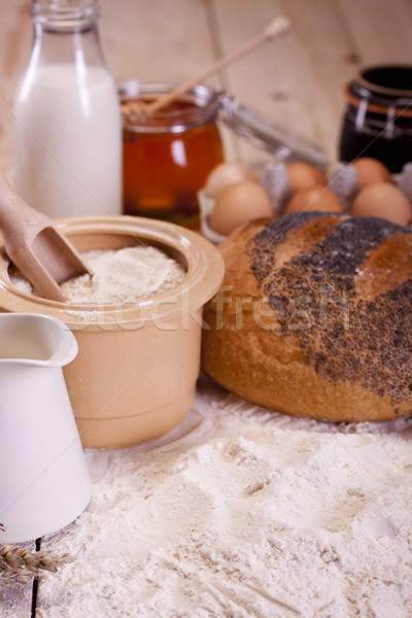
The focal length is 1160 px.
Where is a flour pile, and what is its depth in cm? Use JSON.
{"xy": [119, 276], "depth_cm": 81.8}
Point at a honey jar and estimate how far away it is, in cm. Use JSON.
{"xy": [189, 147], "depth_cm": 101.4}
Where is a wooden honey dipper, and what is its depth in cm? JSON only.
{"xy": [219, 64], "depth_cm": 104.1}
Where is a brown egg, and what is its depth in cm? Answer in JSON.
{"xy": [239, 206], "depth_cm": 92.0}
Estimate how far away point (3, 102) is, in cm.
123.2
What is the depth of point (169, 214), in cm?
103.1
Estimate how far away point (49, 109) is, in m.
0.918
